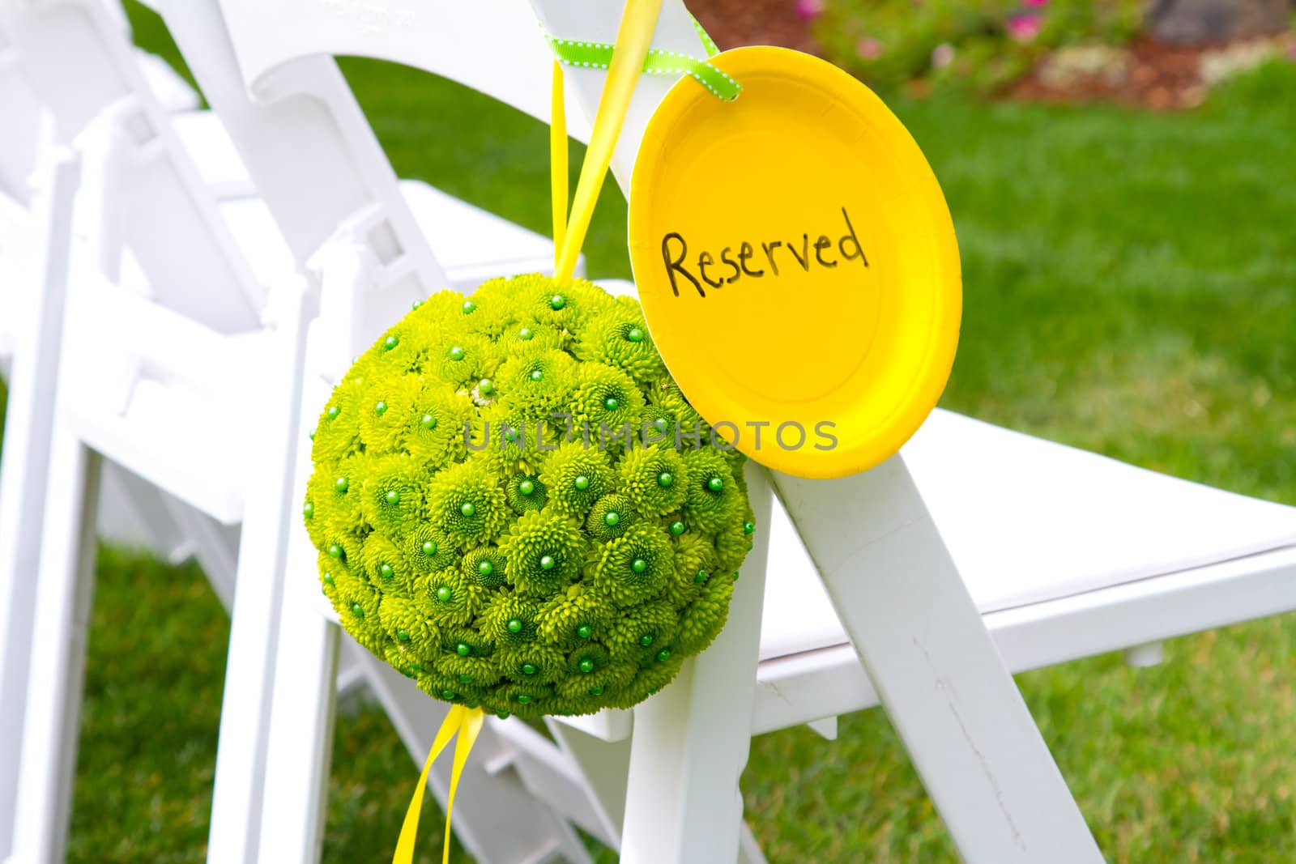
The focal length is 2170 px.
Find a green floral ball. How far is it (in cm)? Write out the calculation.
Position in the image: (526, 501)
Edge pixels: (379, 342), (678, 669)
Apparent size = √((678 - 379)² + (669 - 342)²) = 443 px
True size ≈ 17.5 cm
Distance from the camera = focal length · true size / apparent size = 2170 · 17.5 / 443 = 85.7 cm
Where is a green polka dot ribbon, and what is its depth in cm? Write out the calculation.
Position in the image: (654, 62)
Edge pixels: (550, 44), (742, 86)
Apparent size = √((742 - 550)² + (86 - 44)²) = 197 px
True size ≈ 7.8 cm
Distance from the camera = focal length · true size / apparent size = 2170 · 7.8 / 197 = 85.9 cm
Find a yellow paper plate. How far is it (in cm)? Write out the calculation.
Position in the image: (797, 265)
Edge pixels: (731, 51), (859, 470)
Apparent size = √((859 - 731)² + (470 - 51)²) = 438 px
True size ≈ 18.0 cm
Distance from the camera = focal length · true size / apparent size = 2170 · 18.0 / 438 = 89.2 cm
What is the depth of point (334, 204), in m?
1.196
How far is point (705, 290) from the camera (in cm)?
86.6
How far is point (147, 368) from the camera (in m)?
1.314
